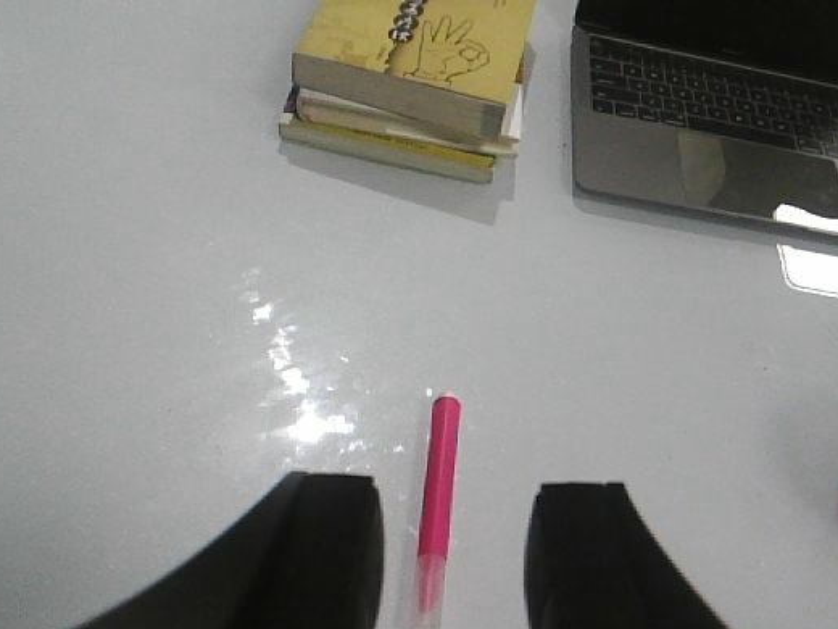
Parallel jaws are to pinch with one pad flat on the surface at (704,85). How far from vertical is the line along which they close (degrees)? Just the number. 0
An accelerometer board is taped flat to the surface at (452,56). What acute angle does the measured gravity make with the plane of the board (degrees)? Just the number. 87
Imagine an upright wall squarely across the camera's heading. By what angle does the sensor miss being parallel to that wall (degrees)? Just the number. 51
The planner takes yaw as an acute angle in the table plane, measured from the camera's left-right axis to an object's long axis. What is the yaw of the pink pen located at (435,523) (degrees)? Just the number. 84
